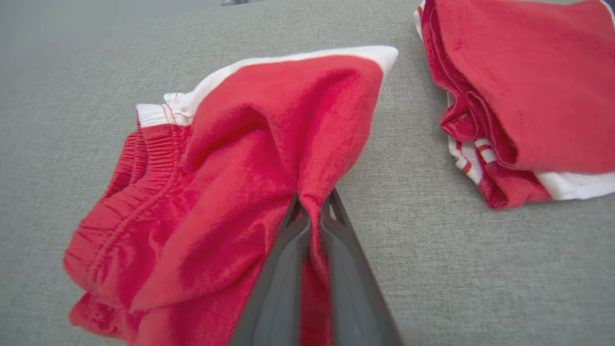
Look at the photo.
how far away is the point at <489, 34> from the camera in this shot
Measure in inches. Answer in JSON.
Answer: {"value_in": 6.0}
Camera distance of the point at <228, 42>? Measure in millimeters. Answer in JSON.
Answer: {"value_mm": 234}
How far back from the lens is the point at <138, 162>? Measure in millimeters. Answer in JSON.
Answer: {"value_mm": 136}
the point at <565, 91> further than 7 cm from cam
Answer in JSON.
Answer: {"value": true}
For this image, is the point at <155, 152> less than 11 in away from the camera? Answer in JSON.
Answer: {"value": true}
